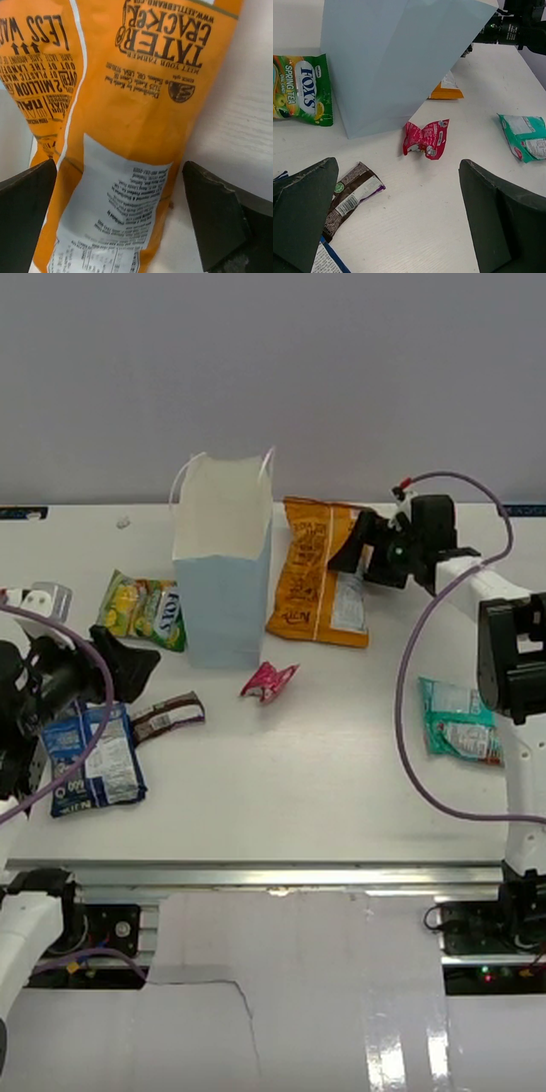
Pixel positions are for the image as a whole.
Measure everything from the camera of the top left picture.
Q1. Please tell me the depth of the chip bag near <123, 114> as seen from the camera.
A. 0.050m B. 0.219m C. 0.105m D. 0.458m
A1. C

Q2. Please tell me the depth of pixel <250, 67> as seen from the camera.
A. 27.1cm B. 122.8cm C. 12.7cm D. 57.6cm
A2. C

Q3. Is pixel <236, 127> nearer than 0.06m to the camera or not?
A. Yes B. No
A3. B

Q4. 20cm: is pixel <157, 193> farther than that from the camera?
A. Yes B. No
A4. B

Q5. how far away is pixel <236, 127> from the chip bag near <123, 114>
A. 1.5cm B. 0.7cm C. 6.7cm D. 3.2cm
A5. C

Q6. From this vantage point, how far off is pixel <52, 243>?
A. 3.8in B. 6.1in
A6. B

